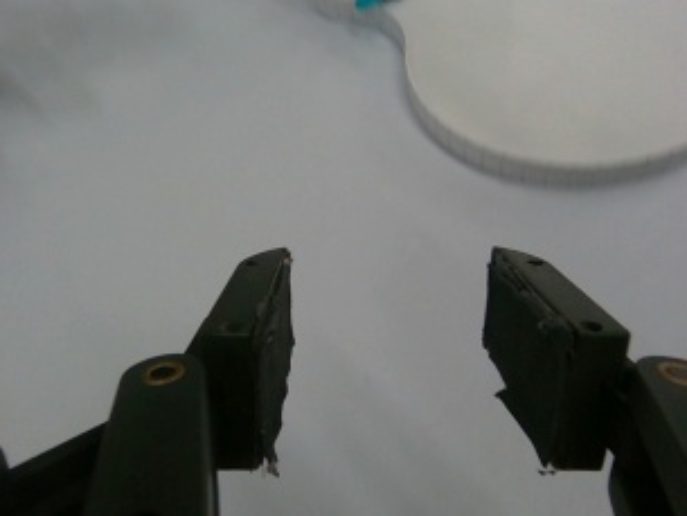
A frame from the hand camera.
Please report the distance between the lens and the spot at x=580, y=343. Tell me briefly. Close to 7.0 centimetres.
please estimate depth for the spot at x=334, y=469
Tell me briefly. 18.7 centimetres or so.
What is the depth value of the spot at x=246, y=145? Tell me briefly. The spot at x=246, y=145 sits about 27.9 centimetres away.
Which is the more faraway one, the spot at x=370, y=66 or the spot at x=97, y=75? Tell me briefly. The spot at x=97, y=75, it's more distant.
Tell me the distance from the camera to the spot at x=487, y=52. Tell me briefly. Close to 26.2 centimetres.
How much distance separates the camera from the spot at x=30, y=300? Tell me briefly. It's roughly 25.7 centimetres from the lens.
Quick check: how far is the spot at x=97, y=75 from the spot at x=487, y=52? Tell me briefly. Around 26.0 centimetres, point to point.
